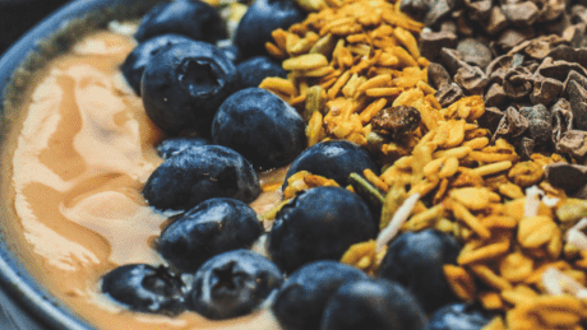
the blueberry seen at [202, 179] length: 0.014 m
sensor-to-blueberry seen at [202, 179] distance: 0.169 m
